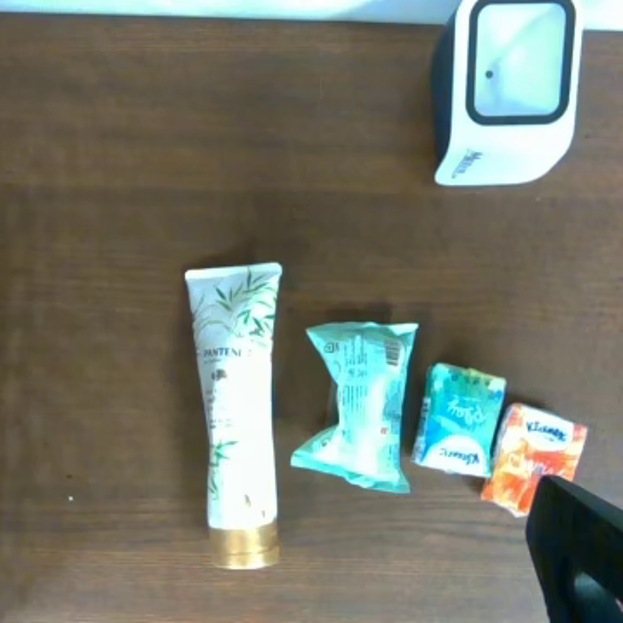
How far is the gold cap at (x=244, y=547) laterally from where the fingertips are?
Answer: left by 0.3 inches
The orange-and-white tissue pack at (x=540, y=440) — how far ahead of the fingertips along the approach axis?
(1) 10.1 inches
(2) 5.1 inches
Answer: 1
In this image, is the teal pouch at (x=352, y=450) less than 20 inches from the tips of the fingers?
(1) No
(2) Yes
Answer: 2
Quick one: depth of the gold cap at (x=244, y=547)?
(1) 24.6 inches
(2) 40.7 inches
(3) 9.0 inches
(4) 14.9 inches
Answer: 4
How far to the left or right of where the gripper is pointing is the orange-and-white tissue pack at (x=540, y=440)?
(1) right by 8.2 inches
(2) left by 8.2 inches
Answer: 1
In the gripper's own frame, what's the up/down move from the current aim to the gold cap at (x=244, y=547)?
(1) up by 9.3 inches
(2) down by 9.3 inches
Answer: 2
